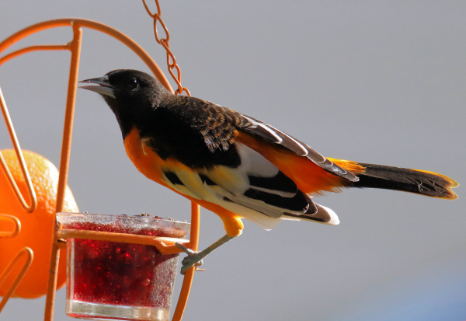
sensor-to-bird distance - 36 cm
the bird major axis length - 18 cm
